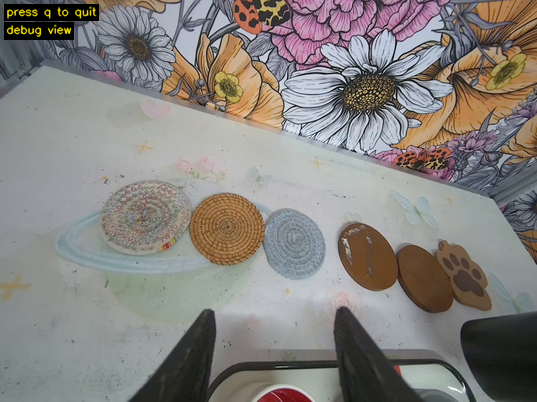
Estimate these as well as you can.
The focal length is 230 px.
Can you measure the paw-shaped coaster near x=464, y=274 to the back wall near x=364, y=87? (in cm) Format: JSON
{"answer_cm": 39.9}
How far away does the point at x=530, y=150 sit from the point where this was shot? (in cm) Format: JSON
{"answer_cm": 56.1}
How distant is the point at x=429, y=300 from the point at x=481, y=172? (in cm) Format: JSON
{"answer_cm": 49.4}
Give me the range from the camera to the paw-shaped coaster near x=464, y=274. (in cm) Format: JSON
{"answer_cm": 42.9}
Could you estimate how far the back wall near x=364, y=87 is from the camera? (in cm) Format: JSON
{"answer_cm": 45.0}
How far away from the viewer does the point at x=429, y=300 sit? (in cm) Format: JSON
{"answer_cm": 36.9}
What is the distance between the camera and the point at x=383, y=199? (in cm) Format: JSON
{"answer_cm": 49.0}
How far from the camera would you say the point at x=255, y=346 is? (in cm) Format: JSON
{"answer_cm": 27.2}
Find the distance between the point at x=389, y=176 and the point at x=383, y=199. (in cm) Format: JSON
{"answer_cm": 9.0}
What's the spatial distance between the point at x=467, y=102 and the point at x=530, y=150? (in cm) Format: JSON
{"answer_cm": 28.2}
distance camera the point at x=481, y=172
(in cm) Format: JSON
{"answer_cm": 62.9}
